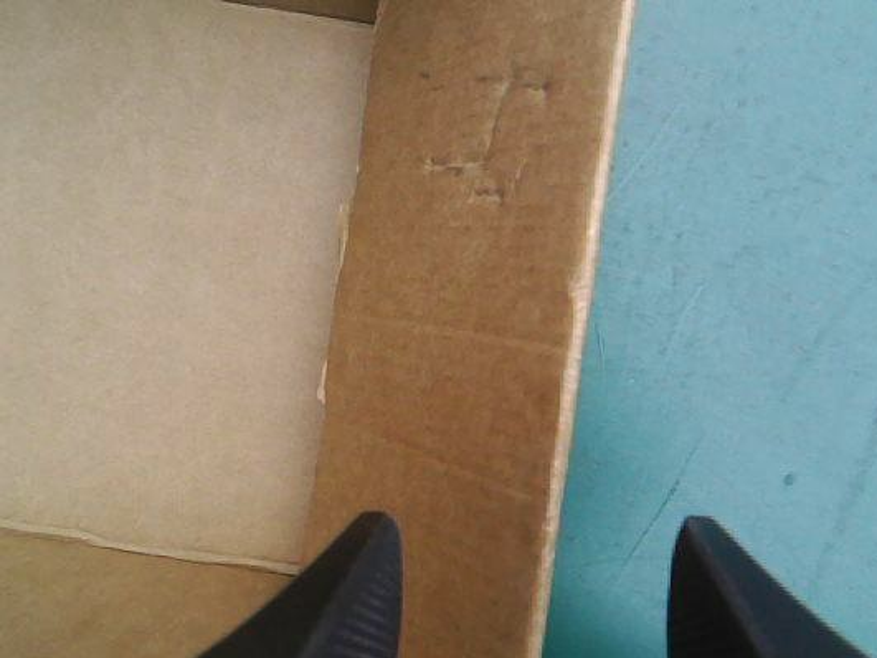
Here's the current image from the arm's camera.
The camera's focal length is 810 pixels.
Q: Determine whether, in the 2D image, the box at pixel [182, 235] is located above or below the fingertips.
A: Above.
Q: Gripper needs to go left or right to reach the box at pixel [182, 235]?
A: Left.
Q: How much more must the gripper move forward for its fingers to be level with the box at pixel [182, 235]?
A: About 15.4 cm.
